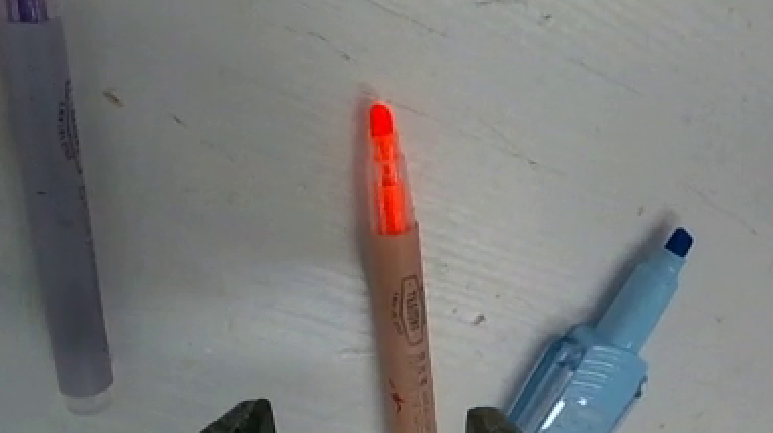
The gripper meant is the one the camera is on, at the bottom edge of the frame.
* **the light-blue translucent marker @ (565, 415) lateral displacement from the jaws:** Right by 1.9 in
* **axial distance tip to the light-blue translucent marker @ (565, 415):** 1.1 in
